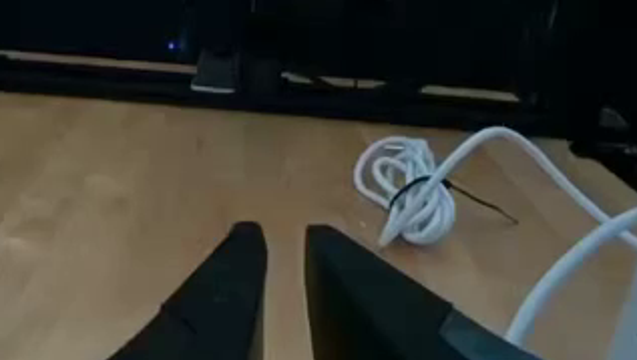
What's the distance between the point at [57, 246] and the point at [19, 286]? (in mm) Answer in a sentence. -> The direct distance between the point at [57, 246] and the point at [19, 286] works out to 53 millimeters.
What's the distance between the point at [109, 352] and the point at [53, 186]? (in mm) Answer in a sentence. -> The direct distance between the point at [109, 352] and the point at [53, 186] works out to 212 millimeters.
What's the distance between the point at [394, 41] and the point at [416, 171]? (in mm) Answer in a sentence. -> The direct distance between the point at [394, 41] and the point at [416, 171] works out to 617 millimeters.
